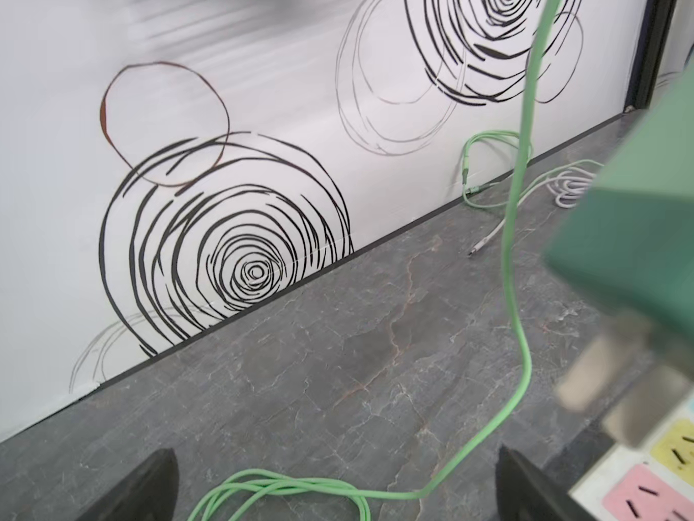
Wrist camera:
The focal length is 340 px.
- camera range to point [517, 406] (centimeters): 26.0
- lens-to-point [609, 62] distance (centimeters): 61.7
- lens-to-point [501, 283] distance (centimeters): 36.6
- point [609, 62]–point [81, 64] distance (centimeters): 78.2
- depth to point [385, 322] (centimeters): 35.7
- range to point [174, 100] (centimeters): 35.6
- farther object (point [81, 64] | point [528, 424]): point [81, 64]
